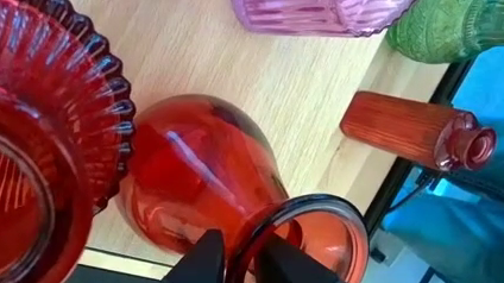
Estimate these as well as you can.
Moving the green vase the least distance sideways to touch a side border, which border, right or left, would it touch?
Right
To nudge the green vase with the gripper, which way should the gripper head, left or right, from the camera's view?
Right
